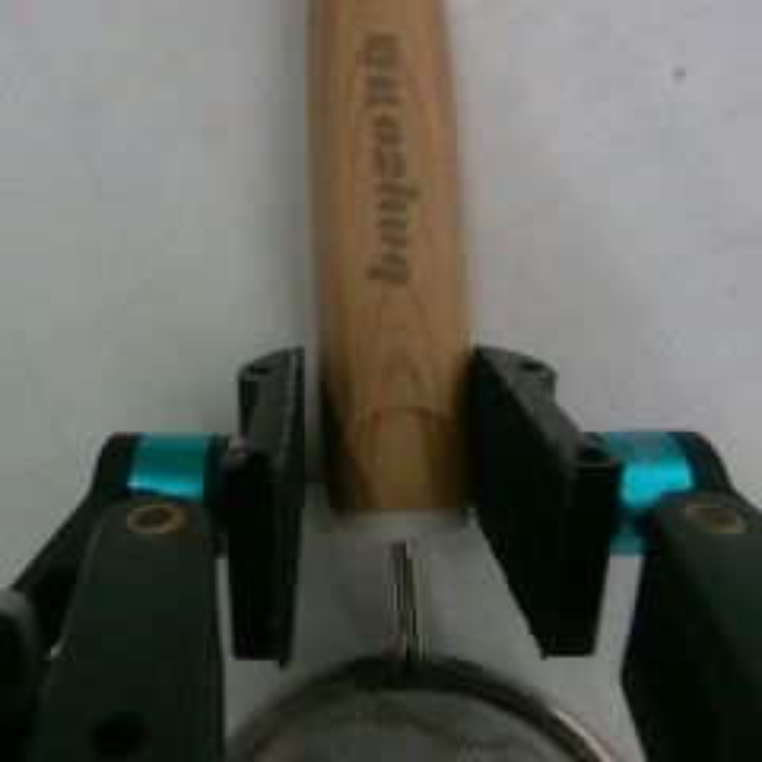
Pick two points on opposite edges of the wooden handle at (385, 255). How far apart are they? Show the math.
Real size ≈ 2.0 cm
Endpoints: (314, 259), (463, 251)
Size in pixels = √((463 − 314)² + (259 − 251)²) = 149 px
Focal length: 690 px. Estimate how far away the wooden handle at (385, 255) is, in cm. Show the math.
Depth = focal length × real size ÷ size in pixels = 690 × 2.0 ÷ 149 = 9.3 cm
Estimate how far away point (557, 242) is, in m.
0.116
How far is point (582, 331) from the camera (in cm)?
11.3
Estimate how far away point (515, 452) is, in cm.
7.6
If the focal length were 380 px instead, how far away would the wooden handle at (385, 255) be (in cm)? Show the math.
Depth = focal length × real size ÷ size in pixels = 380 × 2.0 ÷ 149 = 5.1 cm
